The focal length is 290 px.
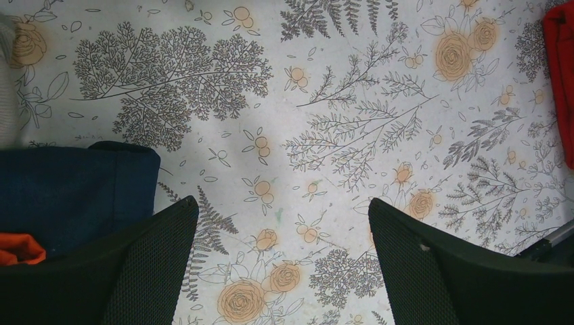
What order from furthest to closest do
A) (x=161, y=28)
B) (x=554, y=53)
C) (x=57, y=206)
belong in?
(x=554, y=53) → (x=161, y=28) → (x=57, y=206)

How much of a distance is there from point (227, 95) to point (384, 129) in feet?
0.454

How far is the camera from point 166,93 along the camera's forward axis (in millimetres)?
206

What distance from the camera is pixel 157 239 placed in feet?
0.337

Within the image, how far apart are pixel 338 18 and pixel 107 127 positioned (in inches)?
7.59

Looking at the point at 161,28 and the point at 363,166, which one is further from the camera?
the point at 363,166

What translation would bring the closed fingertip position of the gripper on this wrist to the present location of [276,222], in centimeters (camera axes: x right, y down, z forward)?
(-0.8, 2.8, 9.3)

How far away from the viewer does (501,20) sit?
10.92 inches

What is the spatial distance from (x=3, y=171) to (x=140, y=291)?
132mm

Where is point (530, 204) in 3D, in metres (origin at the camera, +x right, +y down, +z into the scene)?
(0.271, 0.043, 0.322)

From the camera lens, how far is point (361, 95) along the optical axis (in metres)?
0.248

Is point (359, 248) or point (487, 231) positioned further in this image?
point (487, 231)

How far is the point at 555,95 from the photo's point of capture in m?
0.307

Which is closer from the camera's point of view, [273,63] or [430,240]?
[430,240]

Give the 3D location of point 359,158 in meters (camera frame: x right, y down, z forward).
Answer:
(0.063, -0.006, 0.256)

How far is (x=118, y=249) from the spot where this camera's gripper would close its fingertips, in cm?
8.2

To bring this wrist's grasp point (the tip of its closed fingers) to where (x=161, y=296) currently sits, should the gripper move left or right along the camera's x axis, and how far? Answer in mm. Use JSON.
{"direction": "left", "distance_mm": 44}

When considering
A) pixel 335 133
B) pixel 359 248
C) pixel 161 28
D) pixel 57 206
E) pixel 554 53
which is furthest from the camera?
pixel 554 53

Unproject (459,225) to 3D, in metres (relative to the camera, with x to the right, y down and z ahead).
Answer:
(0.176, 0.062, 0.298)

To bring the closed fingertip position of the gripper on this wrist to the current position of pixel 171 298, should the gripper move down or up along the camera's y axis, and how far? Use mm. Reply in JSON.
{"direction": "down", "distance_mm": 34}

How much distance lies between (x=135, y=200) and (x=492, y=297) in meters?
0.199

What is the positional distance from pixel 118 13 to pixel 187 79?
5.9 cm

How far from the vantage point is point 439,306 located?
81 millimetres

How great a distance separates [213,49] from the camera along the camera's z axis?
211mm

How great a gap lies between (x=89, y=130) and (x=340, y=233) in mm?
211

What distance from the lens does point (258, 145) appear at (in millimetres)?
230

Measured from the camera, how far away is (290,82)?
23.0cm
